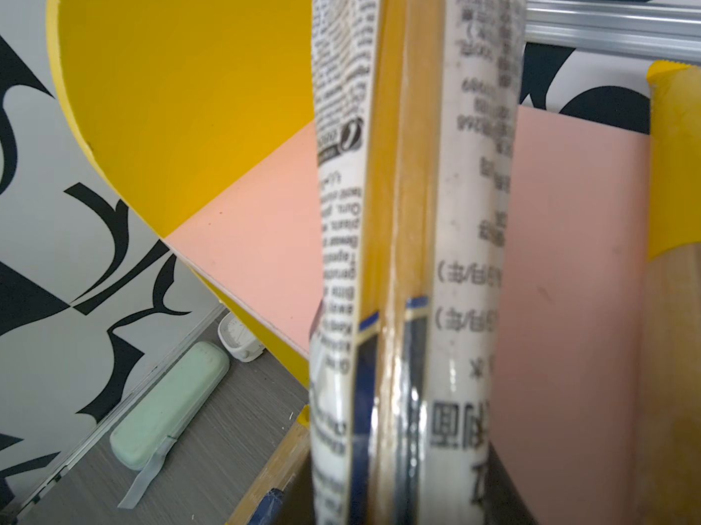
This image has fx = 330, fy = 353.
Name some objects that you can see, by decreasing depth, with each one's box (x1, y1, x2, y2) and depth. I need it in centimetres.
1. white plastic object: [218, 313, 265, 362], 56.3 cm
2. white plastic object: [110, 341, 230, 509], 47.3 cm

